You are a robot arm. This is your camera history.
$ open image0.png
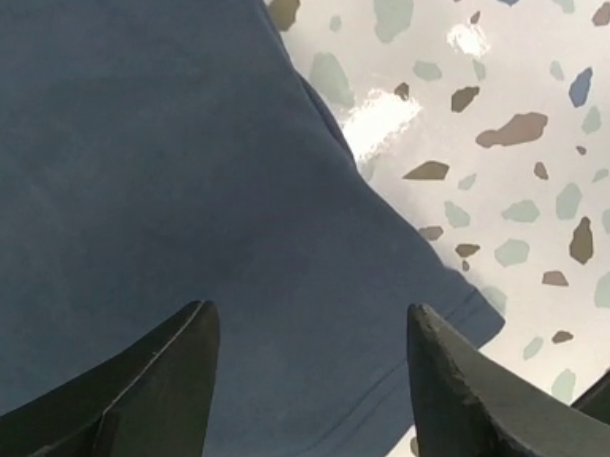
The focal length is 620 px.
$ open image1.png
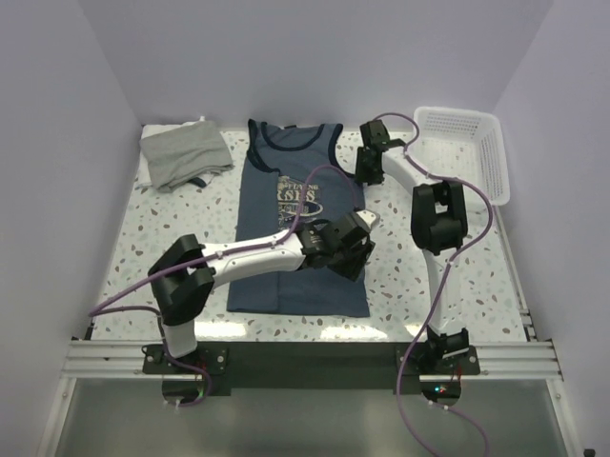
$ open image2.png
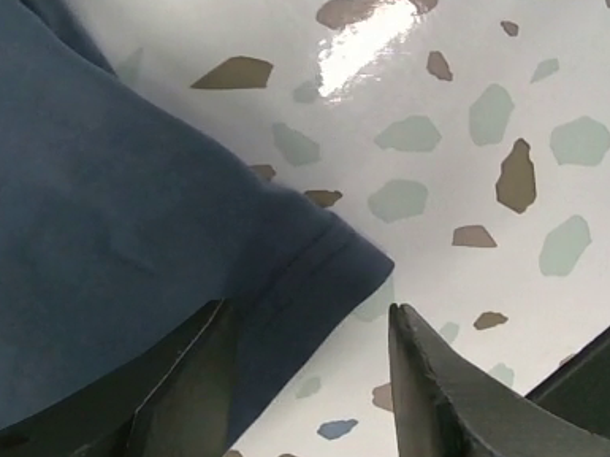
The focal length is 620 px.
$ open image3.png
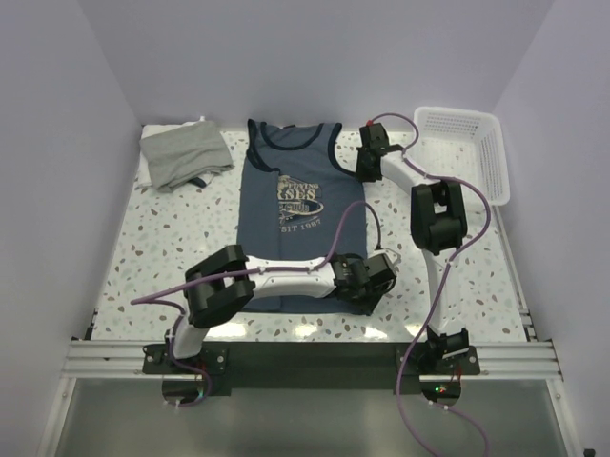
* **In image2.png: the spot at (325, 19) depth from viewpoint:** 14 centimetres
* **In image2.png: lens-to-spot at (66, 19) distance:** 13 centimetres
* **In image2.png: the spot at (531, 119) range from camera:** 16 centimetres
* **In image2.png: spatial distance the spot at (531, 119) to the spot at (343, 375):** 9 centimetres
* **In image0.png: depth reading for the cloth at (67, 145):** 21 centimetres
